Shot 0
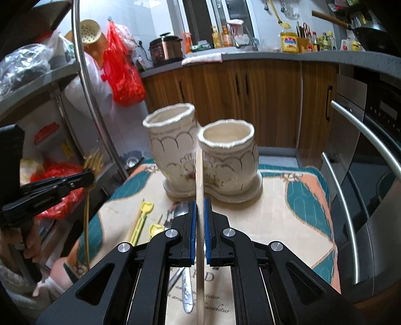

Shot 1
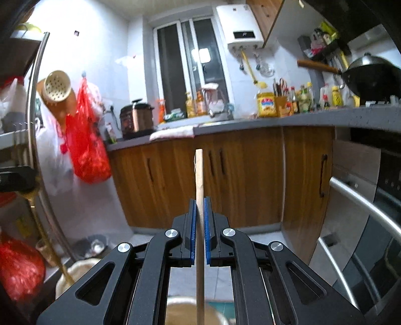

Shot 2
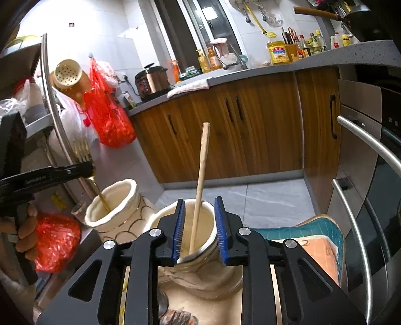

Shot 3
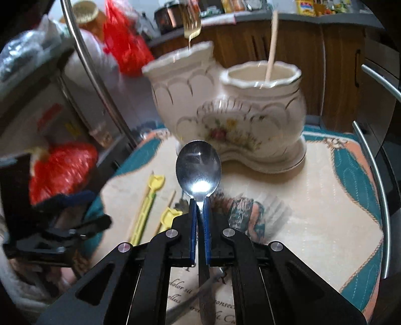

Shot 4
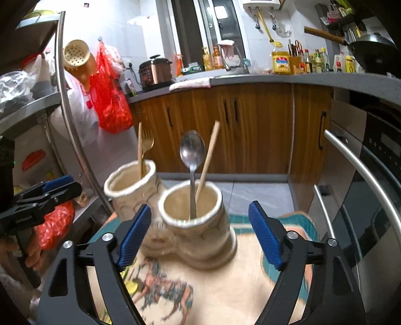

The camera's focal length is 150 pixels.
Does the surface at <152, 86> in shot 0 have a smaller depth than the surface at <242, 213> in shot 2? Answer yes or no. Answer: No
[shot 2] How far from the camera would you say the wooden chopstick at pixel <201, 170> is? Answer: 6.1 in
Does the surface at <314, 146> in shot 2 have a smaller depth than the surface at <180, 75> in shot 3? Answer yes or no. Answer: No
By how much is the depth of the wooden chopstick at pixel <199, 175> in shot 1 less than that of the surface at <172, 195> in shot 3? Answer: 2.6 in
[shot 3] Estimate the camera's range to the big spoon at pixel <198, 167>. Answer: 5.2 in
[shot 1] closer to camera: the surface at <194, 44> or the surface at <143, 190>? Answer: The surface at <143, 190>
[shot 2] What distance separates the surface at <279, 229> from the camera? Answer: 8.7 in
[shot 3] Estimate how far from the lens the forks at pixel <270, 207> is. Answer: 6.0 in
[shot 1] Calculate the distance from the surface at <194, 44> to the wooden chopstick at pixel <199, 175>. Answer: 71.9 in
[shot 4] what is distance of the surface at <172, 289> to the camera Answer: 7.1 in
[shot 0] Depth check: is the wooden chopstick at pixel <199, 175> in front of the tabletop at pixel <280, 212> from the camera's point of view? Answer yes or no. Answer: Yes
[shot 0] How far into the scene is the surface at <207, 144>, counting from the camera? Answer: 7.8 in
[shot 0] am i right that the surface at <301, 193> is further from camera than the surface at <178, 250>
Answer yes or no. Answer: Yes
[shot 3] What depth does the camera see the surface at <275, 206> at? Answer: 6.0 in
